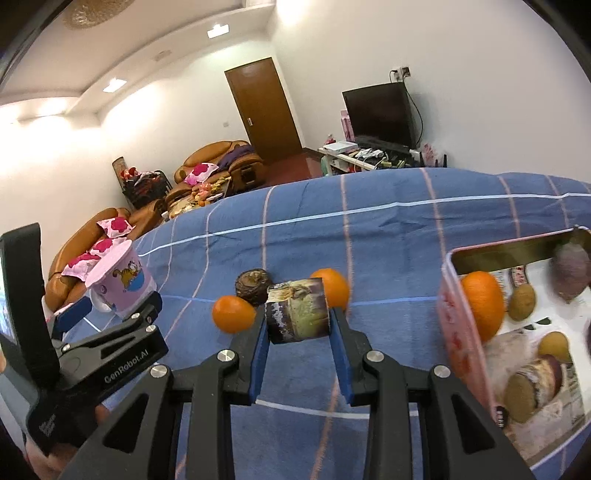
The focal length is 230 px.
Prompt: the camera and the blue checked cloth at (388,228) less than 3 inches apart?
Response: no

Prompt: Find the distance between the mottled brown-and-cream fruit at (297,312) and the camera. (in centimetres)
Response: approx. 10.3 centimetres

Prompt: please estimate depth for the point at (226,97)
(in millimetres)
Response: approx. 3176 millimetres

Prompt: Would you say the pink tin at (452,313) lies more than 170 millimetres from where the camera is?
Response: no

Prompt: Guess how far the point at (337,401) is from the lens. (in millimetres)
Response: approx. 121 millimetres

